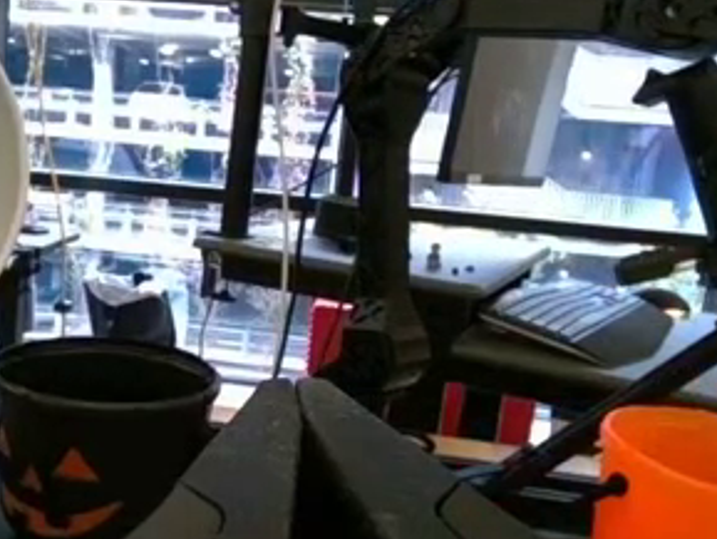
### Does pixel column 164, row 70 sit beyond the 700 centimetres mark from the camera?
no

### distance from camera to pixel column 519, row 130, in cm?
~129.7 centimetres

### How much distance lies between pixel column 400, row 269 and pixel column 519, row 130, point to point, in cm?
~60.0 centimetres

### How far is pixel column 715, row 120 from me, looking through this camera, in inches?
~23.7 inches

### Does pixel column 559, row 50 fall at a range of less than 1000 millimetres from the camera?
no

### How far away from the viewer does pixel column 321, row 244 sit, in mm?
~1245 millimetres

